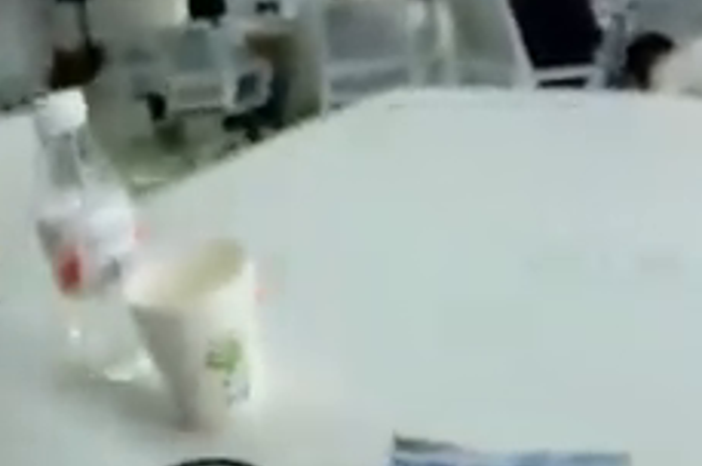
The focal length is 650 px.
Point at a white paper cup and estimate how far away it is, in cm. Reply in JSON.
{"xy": [219, 375], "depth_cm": 31.6}
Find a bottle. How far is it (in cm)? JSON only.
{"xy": [90, 228], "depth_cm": 34.8}
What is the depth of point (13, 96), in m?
5.297
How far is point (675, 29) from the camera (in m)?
2.454
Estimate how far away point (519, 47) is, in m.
2.086
